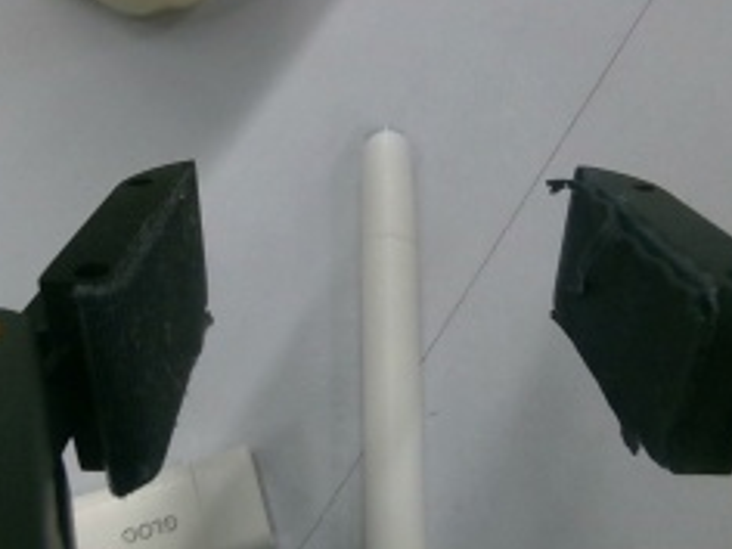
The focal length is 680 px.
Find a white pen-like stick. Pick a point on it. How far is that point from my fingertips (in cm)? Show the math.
Where the fingertips would meet: pixel (368, 250), depth ≈ 10.8 cm
White pen-like stick: pixel (389, 277), depth ≈ 15.2 cm
Ahead = object depth − fingertip depth = 15.2 − 10.8 = 4.4 cm
Right of the fingertips ≈ 0.7 cm
Down from the fingertips ≈ 0.4 cm
Straight-line distance = √(ahead² + right² + down²) = √(4.4² + 0.7² + 0.4²) = 4.5 cm
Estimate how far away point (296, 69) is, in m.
0.177
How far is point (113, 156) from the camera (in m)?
0.170
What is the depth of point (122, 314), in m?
0.080
